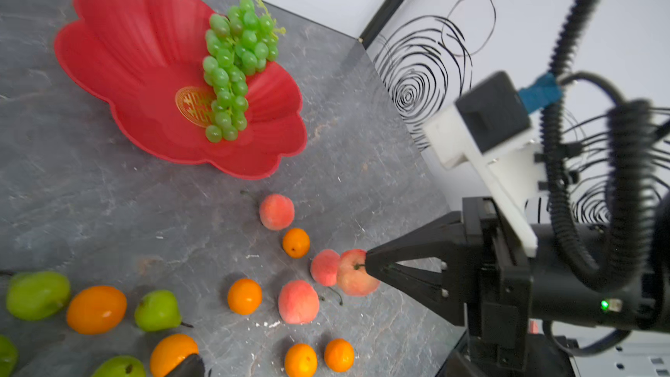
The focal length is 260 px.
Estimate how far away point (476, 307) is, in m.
0.171
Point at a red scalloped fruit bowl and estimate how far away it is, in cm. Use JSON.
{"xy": [131, 52], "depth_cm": 29.4}
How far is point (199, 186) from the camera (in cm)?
29.2
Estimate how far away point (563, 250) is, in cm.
14.2
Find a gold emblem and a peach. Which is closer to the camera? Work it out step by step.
Gold emblem: pixel (193, 99), depth ≈ 33.0 cm
Peach: pixel (299, 297), depth ≈ 26.7 cm
Compare the depths: 26.7 < 33.0
Closer: peach
